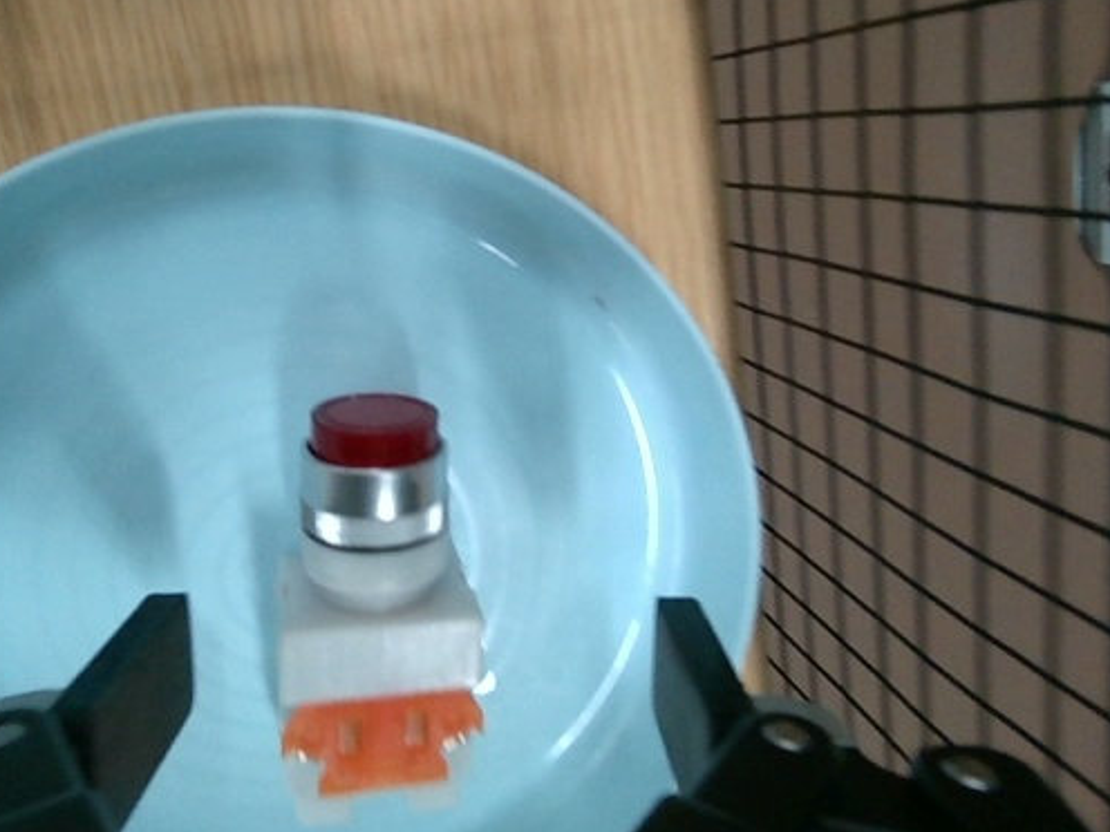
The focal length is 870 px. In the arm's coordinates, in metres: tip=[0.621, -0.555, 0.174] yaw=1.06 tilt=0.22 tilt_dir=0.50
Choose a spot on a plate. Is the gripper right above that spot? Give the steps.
Plate: at (39, 428)
Spot straight below the gripper: (422, 652)
Gap right in the image ≈ -0.069 m
Gap up in the image ≈ 0.044 m
Image right, in the arm's axes = (cos(yaw), sin(yaw)) = (cos(1.06), sin(1.06)) = (0.489, 0.872)
Image up, in the arm's axes = (-sin(yaw), cos(yaw)) = (-0.872, 0.489)
Move = gap right * image right + gap up * image up = -0.069 * (0.489, 0.872) + 0.044 * (-0.872, 0.489) = (-0.072, -0.039) m
New position = tip + move = (0.621, -0.555) + (-0.072, -0.039) = (0.549, -0.594) m
Length of the move = sqrt((-0.072)^2 + (-0.039)^2) = 0.082 m
Lined up (within 0.02 m)? 0.082 >= 0.02, so no
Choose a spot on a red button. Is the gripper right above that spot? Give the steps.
Red button: at (363, 428)
Spot straight below the gripper: (422, 652)
Gap right in the image ≈ -0.009 m
Gap up in the image ≈ 0.045 m
Image right, in the arm's axes = (cos(yaw), sin(yaw)) = (cos(1.06), sin(1.06)) = (0.489, 0.872)
Image up, in the arm's axes = (-sin(yaw), cos(yaw)) = (-0.872, 0.489)
Move = gap right * image right + gap up * image up = -0.009 * (0.489, 0.872) + 0.045 * (-0.872, 0.489) = (-0.044, 0.014) m
New position = tip + move = (0.621, -0.555) + (-0.044, 0.014) = (0.577, -0.541) m
Length of the move = sqrt((-0.044)^2 + 0.014^2) = 0.046 m
Lined up (within 0.02 m)? 0.046 >= 0.02, so no
